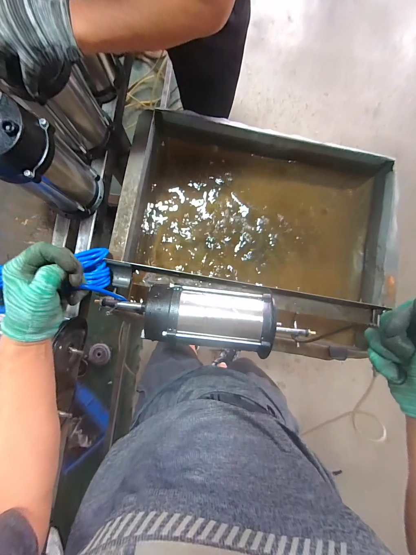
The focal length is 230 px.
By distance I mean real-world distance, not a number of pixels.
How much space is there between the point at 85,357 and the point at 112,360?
156 millimetres

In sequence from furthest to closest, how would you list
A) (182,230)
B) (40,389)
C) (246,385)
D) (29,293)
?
(182,230)
(246,385)
(40,389)
(29,293)

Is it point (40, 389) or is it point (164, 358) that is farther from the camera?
point (164, 358)

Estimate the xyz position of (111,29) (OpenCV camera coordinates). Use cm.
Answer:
(-14.1, -36.1, 33.6)

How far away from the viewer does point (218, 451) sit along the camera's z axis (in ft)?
0.965

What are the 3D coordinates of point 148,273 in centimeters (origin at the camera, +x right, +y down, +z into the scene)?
(-15.4, -1.0, 59.7)

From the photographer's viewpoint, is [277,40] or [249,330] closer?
[249,330]

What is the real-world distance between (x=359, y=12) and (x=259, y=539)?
8.152ft

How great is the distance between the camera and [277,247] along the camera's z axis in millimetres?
767

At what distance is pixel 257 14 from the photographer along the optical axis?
154.8 centimetres

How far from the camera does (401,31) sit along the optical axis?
58.64 inches

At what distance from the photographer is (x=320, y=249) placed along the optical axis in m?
0.787

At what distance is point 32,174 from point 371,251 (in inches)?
33.44

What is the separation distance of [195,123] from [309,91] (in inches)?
49.88

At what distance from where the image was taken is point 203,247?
0.702m

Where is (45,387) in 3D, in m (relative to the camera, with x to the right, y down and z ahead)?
(-0.225, 0.152, 0.319)

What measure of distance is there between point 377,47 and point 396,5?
0.241 meters

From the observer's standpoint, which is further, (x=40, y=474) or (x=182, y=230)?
(x=182, y=230)

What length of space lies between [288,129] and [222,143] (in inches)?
39.67

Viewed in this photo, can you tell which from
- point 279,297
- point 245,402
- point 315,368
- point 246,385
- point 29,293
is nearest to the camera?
point 29,293

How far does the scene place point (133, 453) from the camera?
36.5 centimetres

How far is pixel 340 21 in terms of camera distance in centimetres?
149.1

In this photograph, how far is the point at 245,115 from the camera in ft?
4.567
